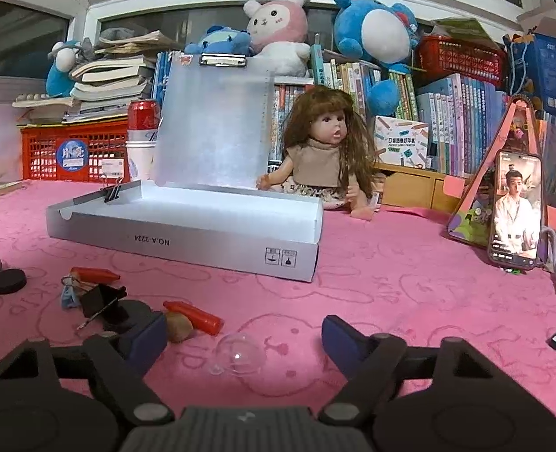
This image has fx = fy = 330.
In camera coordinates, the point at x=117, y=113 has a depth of 61.3 centimeters.
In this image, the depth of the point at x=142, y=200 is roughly 50.6 centimeters.
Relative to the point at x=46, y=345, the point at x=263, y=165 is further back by 54.5 centimeters.
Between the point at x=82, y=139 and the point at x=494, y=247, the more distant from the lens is the point at x=82, y=139.
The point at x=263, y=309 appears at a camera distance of 23.6 centimeters.
